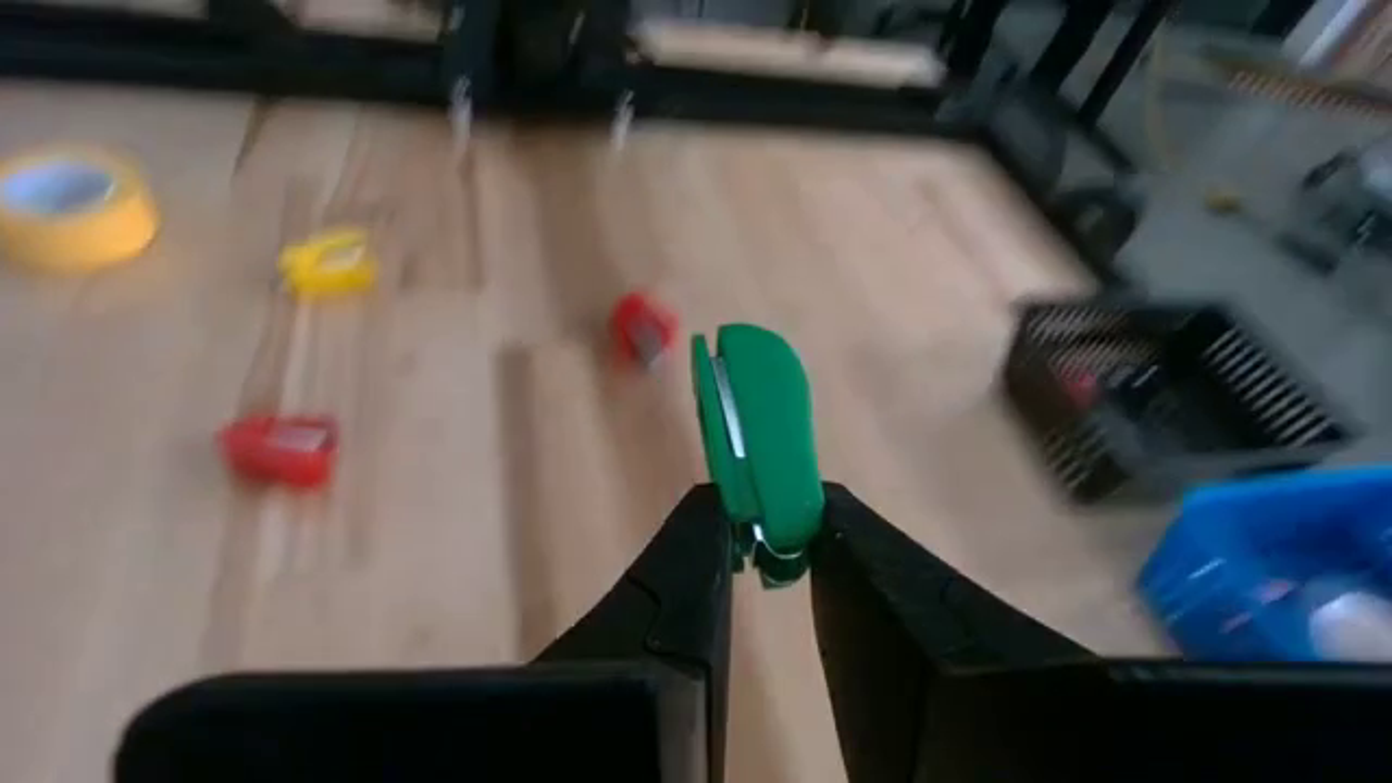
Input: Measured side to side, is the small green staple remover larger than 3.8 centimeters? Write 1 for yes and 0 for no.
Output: 0
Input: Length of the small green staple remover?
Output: Probably 4.0 centimeters.
